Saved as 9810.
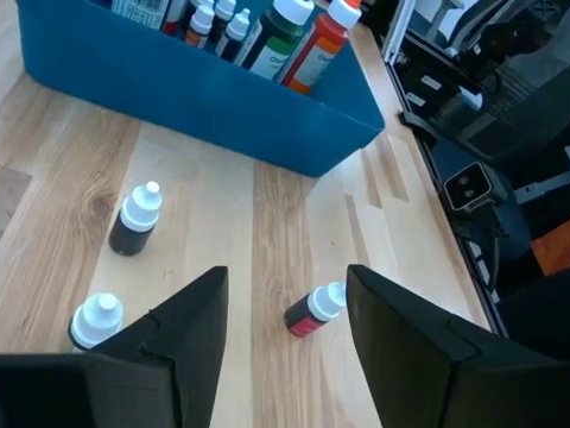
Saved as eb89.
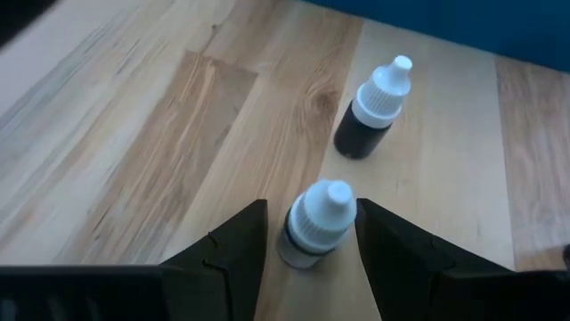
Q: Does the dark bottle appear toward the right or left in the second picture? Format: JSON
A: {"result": "right"}
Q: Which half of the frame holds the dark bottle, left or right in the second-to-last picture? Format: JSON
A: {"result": "left"}
